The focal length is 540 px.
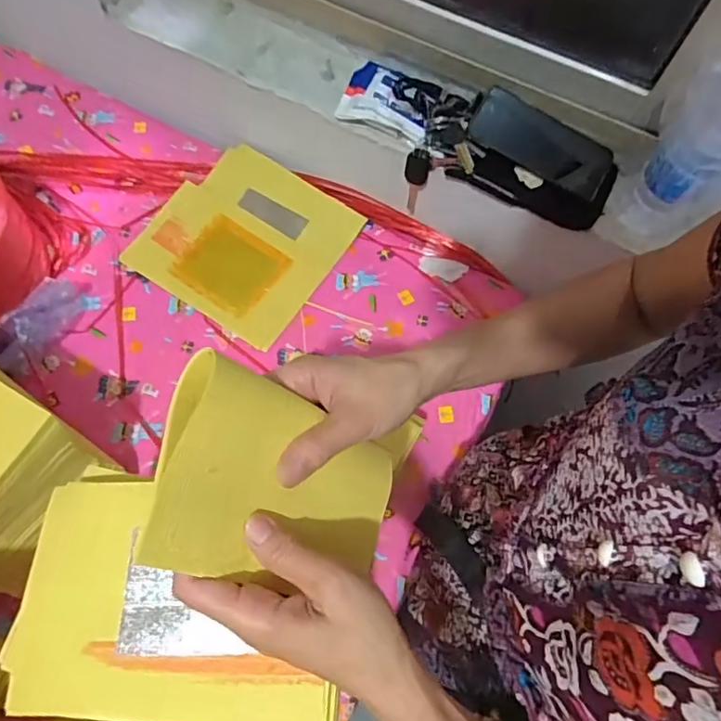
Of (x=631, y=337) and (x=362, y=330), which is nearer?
(x=631, y=337)

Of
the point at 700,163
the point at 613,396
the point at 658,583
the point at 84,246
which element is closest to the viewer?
the point at 658,583

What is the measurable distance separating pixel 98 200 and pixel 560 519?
2.508 feet

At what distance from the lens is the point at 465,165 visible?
2.104 ft

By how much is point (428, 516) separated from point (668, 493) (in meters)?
0.310

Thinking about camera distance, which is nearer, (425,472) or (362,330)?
(425,472)

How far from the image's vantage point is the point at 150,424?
0.661 metres

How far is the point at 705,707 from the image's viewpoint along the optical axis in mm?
194

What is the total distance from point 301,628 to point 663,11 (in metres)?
1.082

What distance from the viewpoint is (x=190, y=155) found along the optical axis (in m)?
0.838

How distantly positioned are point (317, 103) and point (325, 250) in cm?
19.0

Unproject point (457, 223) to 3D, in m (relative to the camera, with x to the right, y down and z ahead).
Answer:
(0.128, -0.183, 0.731)

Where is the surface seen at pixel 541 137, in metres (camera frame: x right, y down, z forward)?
(0.225, -0.279, 0.692)

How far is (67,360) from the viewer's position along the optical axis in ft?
2.250

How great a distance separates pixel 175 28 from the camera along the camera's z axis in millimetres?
745

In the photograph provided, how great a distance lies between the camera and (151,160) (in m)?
0.821

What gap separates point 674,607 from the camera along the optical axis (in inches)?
8.56

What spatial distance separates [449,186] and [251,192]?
0.295 metres

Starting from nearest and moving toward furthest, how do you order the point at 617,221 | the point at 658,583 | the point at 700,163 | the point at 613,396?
1. the point at 658,583
2. the point at 613,396
3. the point at 700,163
4. the point at 617,221

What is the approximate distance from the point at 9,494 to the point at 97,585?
0.149m

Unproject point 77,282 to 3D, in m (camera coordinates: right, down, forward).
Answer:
(-0.389, -0.107, 0.731)

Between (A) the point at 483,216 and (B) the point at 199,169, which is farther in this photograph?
(B) the point at 199,169

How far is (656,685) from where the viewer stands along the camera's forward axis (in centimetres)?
20.8
